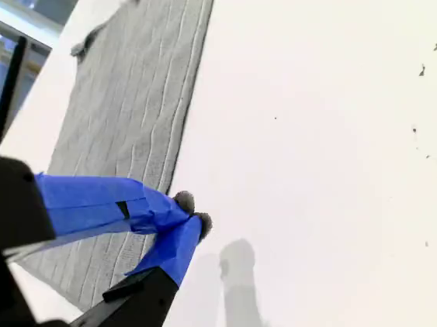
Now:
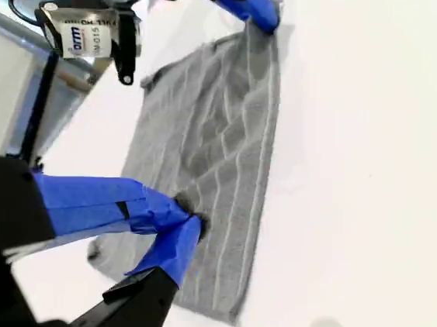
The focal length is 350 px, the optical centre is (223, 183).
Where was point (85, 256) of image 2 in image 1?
hidden
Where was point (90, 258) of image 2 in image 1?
hidden
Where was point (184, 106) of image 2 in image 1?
[110, 71]
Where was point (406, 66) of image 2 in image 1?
out of view
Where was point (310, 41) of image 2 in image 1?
out of view
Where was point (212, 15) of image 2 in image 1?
out of view
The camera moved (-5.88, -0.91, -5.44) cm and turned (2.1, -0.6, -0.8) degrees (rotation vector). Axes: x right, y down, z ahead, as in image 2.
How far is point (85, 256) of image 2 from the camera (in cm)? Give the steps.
Same point in image 1: hidden, so can't triangulate
Estimated depth: about 45.9 cm
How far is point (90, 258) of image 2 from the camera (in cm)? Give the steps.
Same point in image 1: hidden, so can't triangulate
Estimated depth: about 44.3 cm
